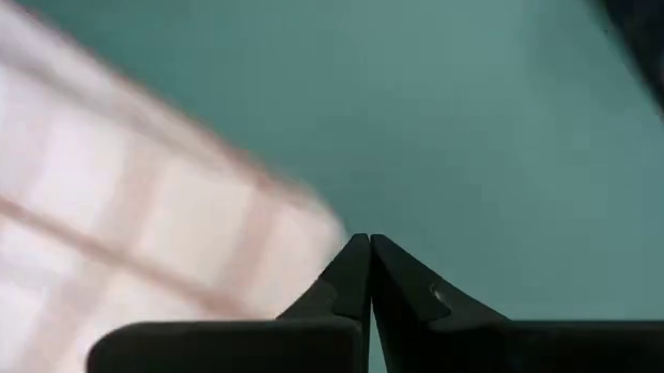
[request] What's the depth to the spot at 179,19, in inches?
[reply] Approximately 6.7 inches.
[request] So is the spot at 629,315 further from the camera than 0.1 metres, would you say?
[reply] Yes.
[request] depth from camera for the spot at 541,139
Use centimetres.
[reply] Approximately 18.3 centimetres.
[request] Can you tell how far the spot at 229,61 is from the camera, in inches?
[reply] Approximately 6.7 inches.
